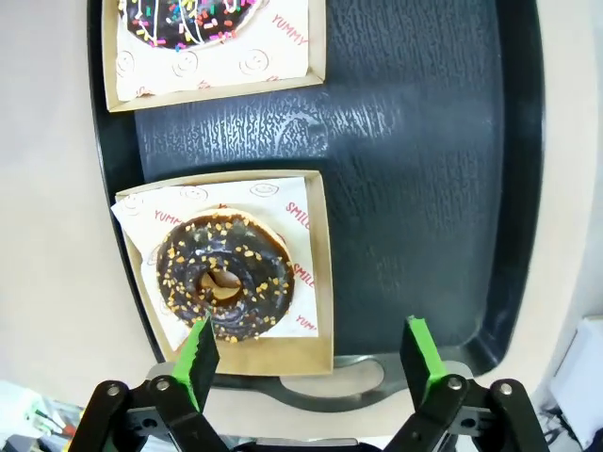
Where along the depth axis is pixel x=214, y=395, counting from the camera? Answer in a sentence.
The camera is 0.308 metres from pixel x=214, y=395.
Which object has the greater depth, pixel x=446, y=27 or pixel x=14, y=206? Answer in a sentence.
Pixel x=14, y=206 is further.
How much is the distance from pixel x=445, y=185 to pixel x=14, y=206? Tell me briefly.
About 0.378 metres apart.
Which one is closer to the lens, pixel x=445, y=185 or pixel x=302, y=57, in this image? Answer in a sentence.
Pixel x=302, y=57 is closer.
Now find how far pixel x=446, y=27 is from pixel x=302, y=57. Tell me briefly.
Looks like 0.095 metres.
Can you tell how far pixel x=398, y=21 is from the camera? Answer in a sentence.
The camera is 0.177 metres from pixel x=398, y=21.
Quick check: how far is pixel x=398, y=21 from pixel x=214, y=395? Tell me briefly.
Roughly 0.352 metres in a straight line.
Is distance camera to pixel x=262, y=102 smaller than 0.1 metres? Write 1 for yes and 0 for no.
0
